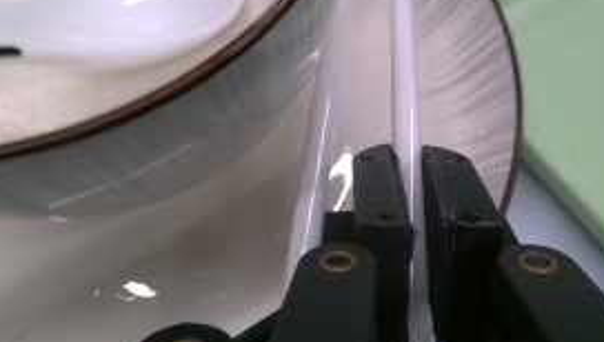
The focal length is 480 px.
Tell me the distance from the viewpoint to the ribbed plate @ (456, 58). Round it. Write numbers in words.
Thirteen centimetres.
Camera distance of the spot at (600, 43)? Round it. Write numbers in words.
Fifteen centimetres.
What's the camera's distance to the spot at (56, 265)? Round it. Write numbers in words.
Fourteen centimetres.
The spot at (491, 41) is how far from the camera? Round it. Write numbers in words.
Twelve centimetres.
Roughly how far is the spot at (56, 265) from the ribbed plate @ (456, 58) in the actual scene? Round it. Write numbers in words.
Twelve centimetres.
Is the spot at (556, 225) less than 6.6 centimetres away from where the picture was taken?
No.
